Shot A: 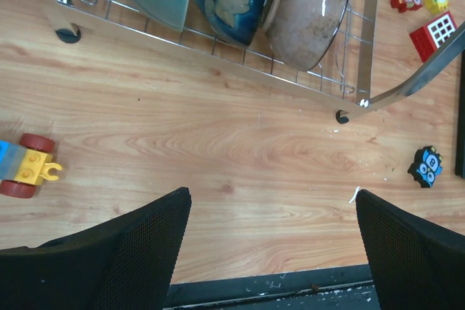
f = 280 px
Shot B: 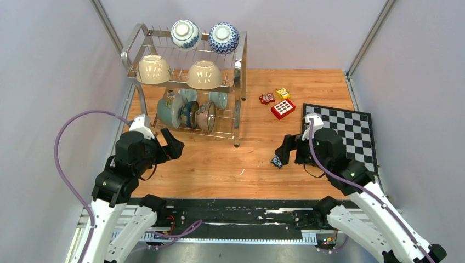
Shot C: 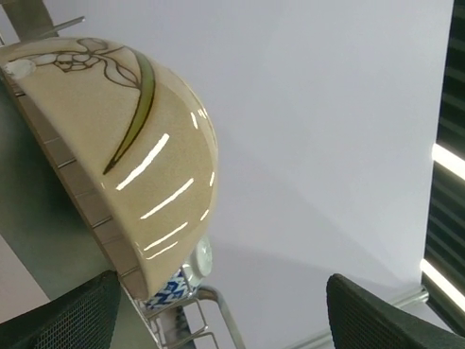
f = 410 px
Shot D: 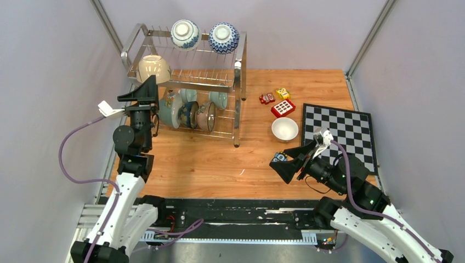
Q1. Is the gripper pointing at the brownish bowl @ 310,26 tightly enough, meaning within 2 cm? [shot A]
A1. No

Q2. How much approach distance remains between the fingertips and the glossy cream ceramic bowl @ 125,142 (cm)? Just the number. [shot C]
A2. 2.3

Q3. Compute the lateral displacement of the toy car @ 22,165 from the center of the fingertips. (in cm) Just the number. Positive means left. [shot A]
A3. +23.9

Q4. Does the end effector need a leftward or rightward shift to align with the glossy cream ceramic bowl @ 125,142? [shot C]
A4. left

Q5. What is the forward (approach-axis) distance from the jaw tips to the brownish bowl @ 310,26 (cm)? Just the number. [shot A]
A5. 20.0

